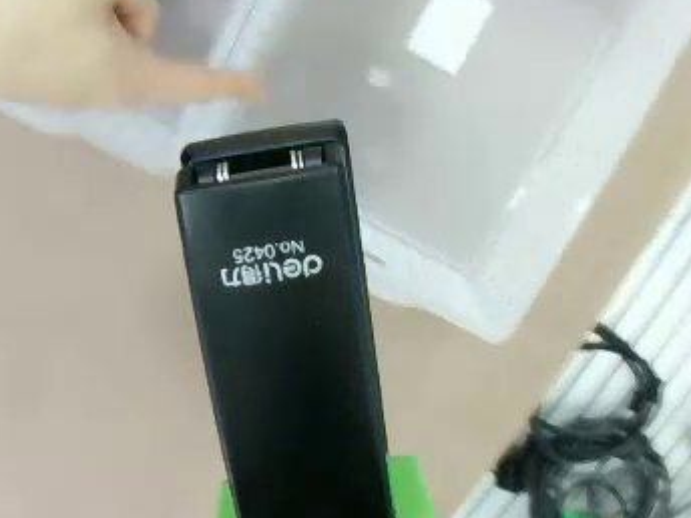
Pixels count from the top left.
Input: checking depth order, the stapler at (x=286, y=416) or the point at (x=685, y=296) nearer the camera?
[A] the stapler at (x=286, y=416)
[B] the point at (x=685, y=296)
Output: A
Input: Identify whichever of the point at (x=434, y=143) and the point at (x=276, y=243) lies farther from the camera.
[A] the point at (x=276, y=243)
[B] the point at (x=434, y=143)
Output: B
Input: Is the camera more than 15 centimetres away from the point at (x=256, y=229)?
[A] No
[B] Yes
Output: A
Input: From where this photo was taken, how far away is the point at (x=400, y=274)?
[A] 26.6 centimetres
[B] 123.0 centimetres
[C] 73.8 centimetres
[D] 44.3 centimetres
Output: D
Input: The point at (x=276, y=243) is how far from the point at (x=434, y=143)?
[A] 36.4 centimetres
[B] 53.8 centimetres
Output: A
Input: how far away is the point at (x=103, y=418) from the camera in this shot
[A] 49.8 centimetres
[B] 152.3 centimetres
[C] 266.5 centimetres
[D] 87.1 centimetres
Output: A
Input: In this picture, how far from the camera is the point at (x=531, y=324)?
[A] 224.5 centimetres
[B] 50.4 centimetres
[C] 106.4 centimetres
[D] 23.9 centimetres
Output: B
